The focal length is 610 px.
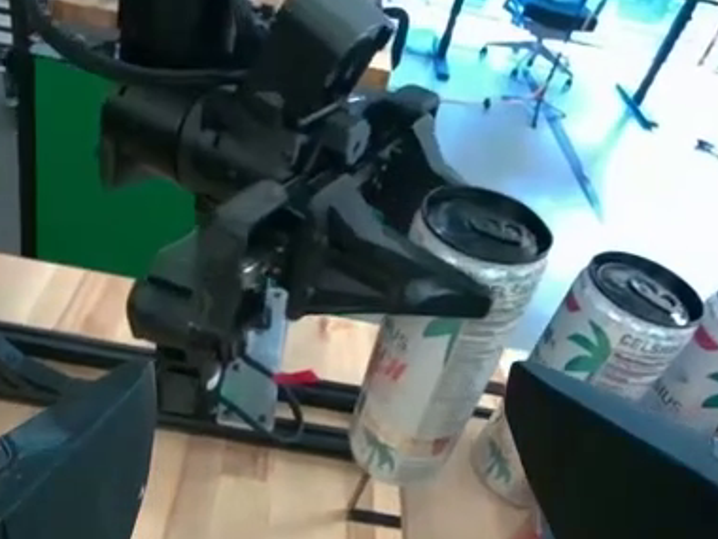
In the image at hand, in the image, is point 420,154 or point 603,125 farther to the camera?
point 603,125

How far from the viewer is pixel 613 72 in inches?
161.07

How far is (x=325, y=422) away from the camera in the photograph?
1.846 ft

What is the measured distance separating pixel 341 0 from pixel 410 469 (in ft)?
0.742

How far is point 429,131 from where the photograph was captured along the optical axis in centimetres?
31.3

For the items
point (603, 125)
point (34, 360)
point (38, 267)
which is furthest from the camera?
point (603, 125)

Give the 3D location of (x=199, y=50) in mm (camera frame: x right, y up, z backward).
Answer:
(-72, 98, -270)

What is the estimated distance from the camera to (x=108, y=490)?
78 mm

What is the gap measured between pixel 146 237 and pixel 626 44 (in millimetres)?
3532

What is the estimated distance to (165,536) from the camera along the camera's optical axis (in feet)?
1.471

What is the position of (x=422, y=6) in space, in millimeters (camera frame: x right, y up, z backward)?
(373, 1598, -3834)

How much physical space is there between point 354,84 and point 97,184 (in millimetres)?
1360

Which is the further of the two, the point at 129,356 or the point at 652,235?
the point at 652,235

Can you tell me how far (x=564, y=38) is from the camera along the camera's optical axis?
3781mm

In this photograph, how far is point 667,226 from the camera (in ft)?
9.800

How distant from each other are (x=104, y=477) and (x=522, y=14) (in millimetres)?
4068

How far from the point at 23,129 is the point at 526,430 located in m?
1.584

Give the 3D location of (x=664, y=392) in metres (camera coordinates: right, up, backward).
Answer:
(0.157, -0.064, -0.335)

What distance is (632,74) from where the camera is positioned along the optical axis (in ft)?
13.387

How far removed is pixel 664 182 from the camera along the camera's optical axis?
133.22 inches

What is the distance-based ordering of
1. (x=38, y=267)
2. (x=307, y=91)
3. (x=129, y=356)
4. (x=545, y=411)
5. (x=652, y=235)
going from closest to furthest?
1. (x=545, y=411)
2. (x=307, y=91)
3. (x=129, y=356)
4. (x=38, y=267)
5. (x=652, y=235)

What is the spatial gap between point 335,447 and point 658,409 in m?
0.283

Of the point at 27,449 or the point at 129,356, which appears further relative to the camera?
the point at 129,356
